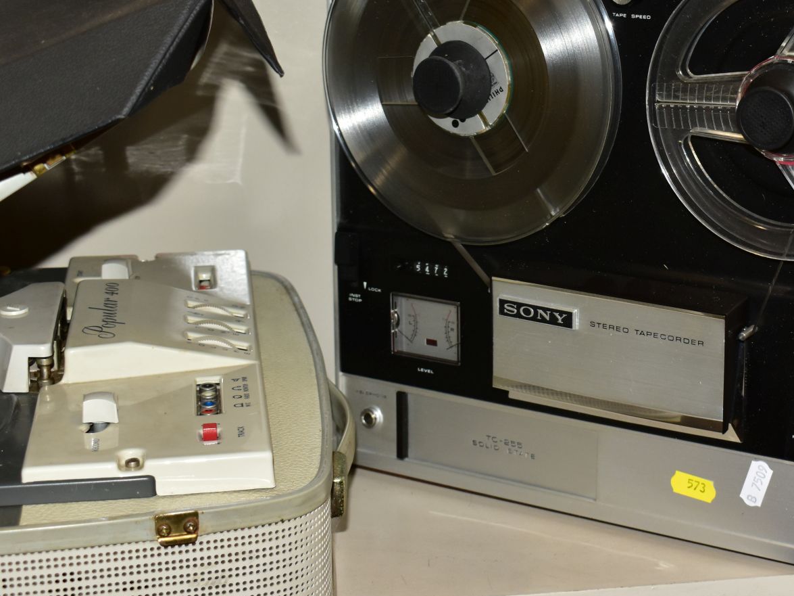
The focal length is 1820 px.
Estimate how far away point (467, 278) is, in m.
1.01
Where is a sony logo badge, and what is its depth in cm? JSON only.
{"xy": [536, 313], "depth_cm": 97.6}
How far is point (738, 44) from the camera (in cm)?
90.9
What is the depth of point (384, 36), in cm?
99.4
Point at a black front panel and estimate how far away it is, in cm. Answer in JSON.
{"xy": [661, 222], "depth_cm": 95.7}
